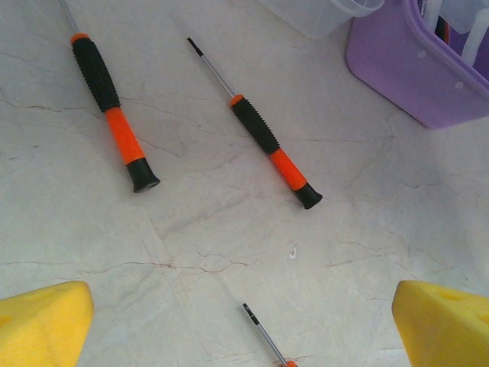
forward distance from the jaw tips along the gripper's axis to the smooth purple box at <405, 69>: 195mm.
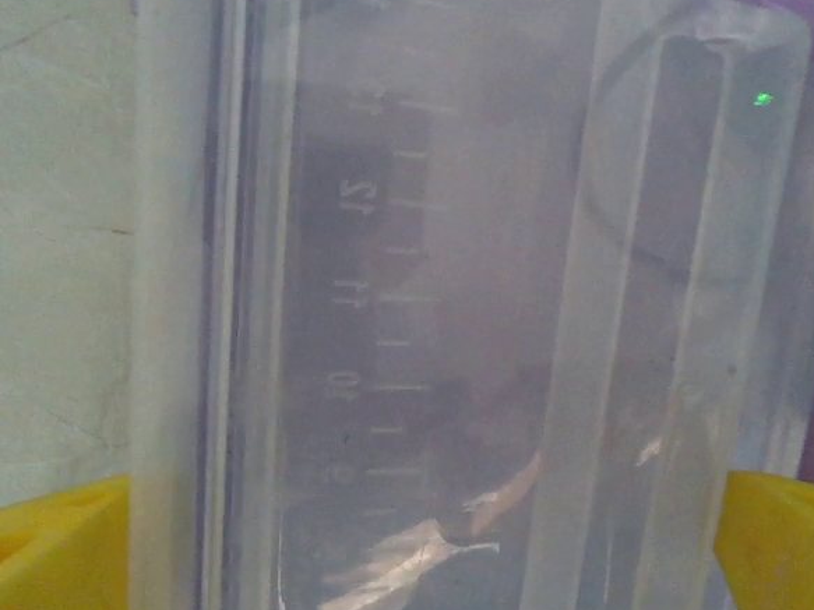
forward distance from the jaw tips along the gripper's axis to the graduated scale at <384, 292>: 90mm.
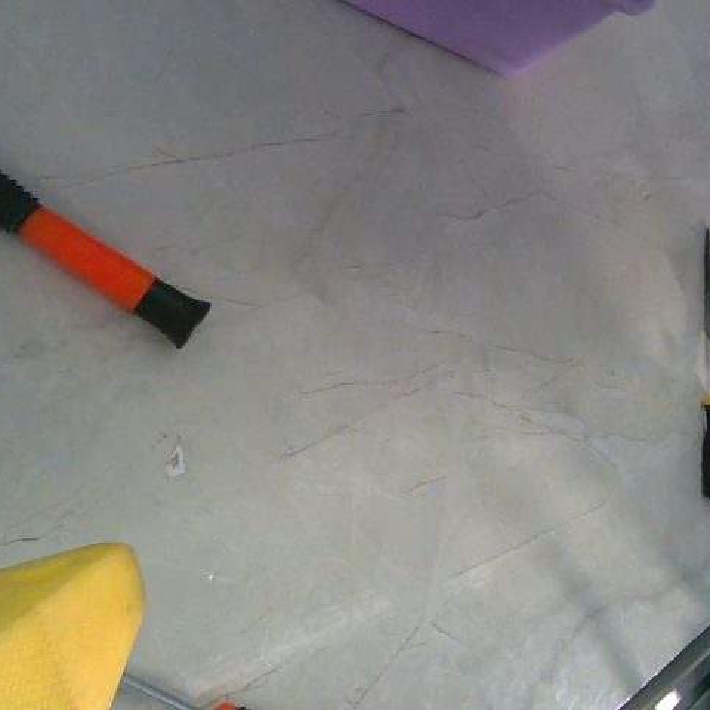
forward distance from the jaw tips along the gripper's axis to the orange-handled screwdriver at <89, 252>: 80mm.
